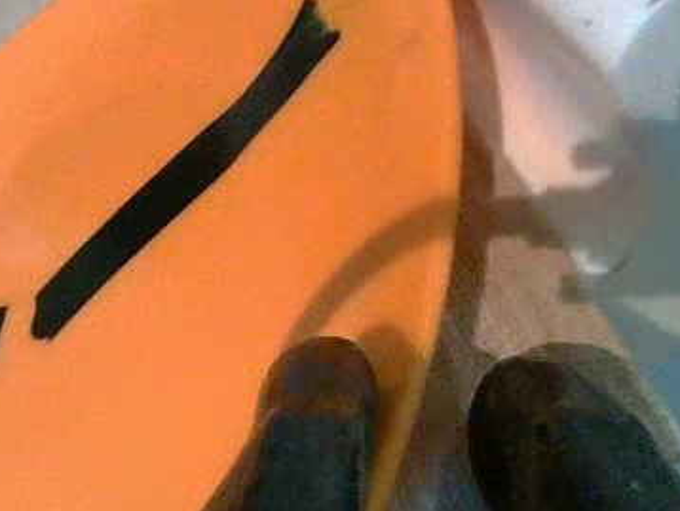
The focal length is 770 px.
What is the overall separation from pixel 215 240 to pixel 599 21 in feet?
0.282

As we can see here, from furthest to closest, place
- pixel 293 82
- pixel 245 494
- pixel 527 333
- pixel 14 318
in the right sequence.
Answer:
1. pixel 14 318
2. pixel 293 82
3. pixel 527 333
4. pixel 245 494

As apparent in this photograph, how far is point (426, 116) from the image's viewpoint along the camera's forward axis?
0.119 meters

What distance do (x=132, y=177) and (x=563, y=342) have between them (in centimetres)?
11.5

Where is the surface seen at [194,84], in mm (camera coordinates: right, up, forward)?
(-34, 39, 183)

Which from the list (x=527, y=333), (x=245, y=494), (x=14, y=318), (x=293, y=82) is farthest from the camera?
(x=14, y=318)

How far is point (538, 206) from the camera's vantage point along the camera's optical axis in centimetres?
11.3

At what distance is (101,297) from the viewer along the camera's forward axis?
0.552 feet

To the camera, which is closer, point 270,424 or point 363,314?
point 270,424

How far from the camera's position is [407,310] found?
0.104 metres

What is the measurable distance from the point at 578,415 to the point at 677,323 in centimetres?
5.9

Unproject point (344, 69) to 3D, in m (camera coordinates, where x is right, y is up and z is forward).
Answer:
(0.001, 0.034, 0.143)

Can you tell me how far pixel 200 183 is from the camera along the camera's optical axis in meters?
0.164

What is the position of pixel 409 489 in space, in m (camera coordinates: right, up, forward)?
(0.009, -0.030, 0.098)

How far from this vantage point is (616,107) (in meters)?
0.093

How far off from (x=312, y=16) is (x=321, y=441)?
0.110 m

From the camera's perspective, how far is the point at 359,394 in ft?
0.278

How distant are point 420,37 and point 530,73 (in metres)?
0.021

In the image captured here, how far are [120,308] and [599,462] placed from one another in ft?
0.387

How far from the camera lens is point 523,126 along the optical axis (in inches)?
4.52

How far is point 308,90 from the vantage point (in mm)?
151

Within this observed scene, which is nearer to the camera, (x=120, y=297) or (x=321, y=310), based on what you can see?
(x=321, y=310)

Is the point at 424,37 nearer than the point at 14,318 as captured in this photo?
Yes
